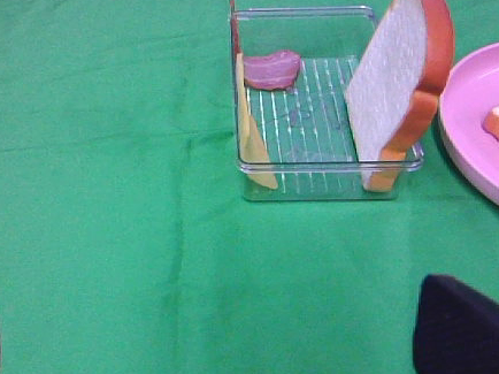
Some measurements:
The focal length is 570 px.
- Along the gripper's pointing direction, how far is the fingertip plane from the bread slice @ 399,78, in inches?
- Approximately 11.4 inches.
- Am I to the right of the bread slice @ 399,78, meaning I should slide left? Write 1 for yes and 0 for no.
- 0
